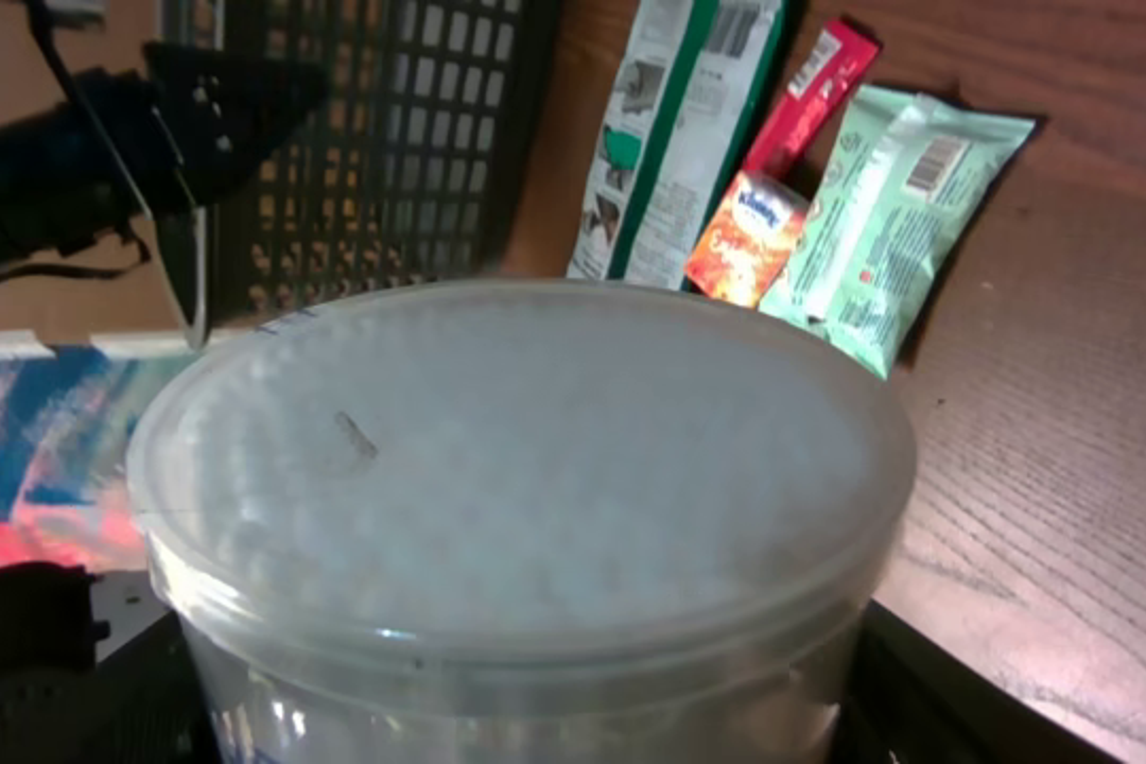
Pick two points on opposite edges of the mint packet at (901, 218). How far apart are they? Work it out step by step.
Real size ≈ 7.0 cm
Opposite edges: (824, 176), (951, 245)
Apparent size = √((951 − 824)² + (245 − 176)²) = 145 px
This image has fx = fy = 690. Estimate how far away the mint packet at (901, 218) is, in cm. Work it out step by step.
Distance from the camera = focal length × real size ÷ apparent size = 690 × 7.0 ÷ 145 = 33.3 cm
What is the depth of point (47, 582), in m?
0.44
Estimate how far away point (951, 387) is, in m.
0.34
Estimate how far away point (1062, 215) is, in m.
0.29
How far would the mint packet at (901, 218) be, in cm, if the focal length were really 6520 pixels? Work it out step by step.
Distance from the camera = focal length × real size ÷ apparent size = 6520 × 7.0 ÷ 145 = 314.8 cm
